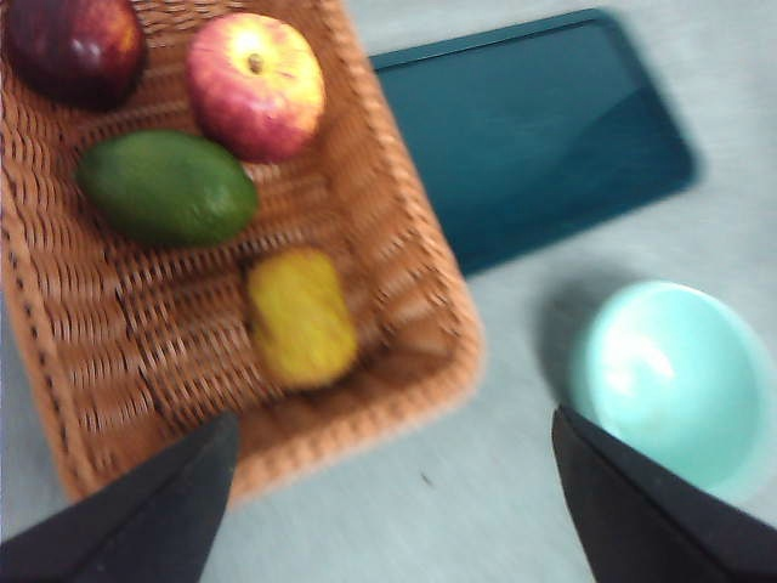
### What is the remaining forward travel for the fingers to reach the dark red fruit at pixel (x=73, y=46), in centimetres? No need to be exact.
Around 18cm.

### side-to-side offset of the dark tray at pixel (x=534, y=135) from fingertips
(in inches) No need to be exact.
Right by 4in.

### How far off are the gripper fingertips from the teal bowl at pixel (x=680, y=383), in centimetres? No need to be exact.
Around 32cm.

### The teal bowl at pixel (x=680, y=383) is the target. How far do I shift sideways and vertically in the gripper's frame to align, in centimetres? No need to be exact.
Right by 19cm, down by 12cm.

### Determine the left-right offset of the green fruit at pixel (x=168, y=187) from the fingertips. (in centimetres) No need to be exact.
Left by 11cm.

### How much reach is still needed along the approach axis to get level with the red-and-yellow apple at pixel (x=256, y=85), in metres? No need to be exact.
Around 0.18m.

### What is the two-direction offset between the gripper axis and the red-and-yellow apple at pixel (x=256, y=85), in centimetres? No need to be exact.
Left by 7cm, up by 7cm.

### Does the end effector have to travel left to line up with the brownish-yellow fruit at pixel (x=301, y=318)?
Yes.

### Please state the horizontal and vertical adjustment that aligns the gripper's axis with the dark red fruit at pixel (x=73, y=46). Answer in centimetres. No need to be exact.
Left by 15cm, up by 9cm.

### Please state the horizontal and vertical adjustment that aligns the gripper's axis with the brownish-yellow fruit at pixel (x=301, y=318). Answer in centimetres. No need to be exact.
Left by 5cm, down by 4cm.

